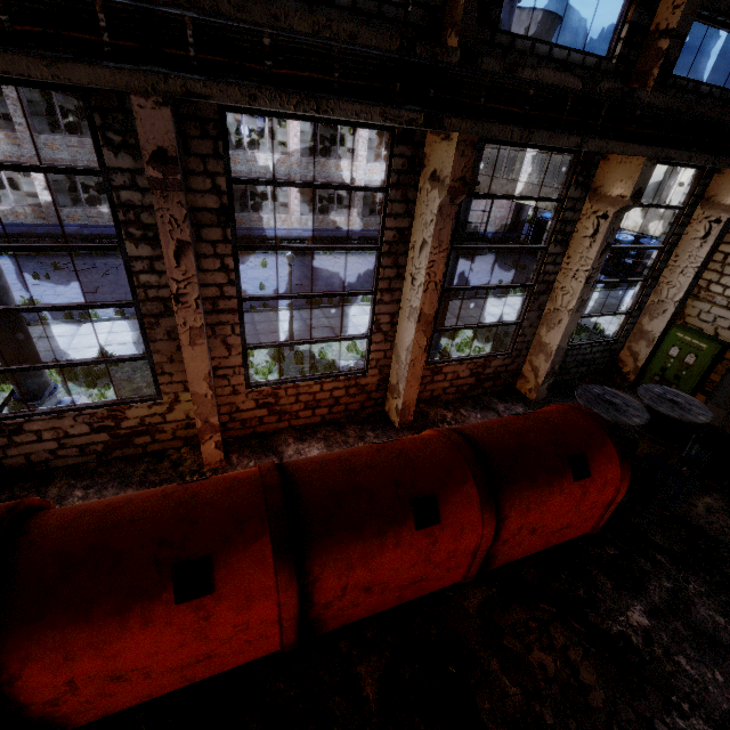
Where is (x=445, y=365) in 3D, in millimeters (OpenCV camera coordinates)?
(2164, 15, 9820)

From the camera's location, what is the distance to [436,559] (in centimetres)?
538

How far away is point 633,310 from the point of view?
11.6m

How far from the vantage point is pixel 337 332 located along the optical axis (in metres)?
14.7

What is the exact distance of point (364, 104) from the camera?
5.24 m

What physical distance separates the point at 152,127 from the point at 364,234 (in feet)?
71.4

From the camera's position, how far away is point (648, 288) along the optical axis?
11.2 meters

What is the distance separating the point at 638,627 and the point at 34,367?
10.9m

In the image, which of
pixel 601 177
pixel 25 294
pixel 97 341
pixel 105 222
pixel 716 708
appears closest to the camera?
pixel 716 708

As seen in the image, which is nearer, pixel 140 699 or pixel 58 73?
pixel 58 73

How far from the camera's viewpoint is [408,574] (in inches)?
209

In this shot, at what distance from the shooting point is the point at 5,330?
263 inches

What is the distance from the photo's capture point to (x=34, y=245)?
5441 mm

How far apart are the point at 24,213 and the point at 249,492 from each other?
24860 millimetres

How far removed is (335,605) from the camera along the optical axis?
16.4ft

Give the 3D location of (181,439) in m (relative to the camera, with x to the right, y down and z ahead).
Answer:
(-4.05, 1.65, 8.07)

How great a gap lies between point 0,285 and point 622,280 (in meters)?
14.6

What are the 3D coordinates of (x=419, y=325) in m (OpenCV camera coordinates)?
(1.15, -0.84, 7.77)

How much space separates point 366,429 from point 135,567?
578 cm

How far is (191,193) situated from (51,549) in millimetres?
5092

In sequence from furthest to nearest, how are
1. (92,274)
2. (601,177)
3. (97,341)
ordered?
1. (92,274)
2. (97,341)
3. (601,177)

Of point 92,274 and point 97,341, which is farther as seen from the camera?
point 92,274

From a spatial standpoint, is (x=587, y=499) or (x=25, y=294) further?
(x=25, y=294)
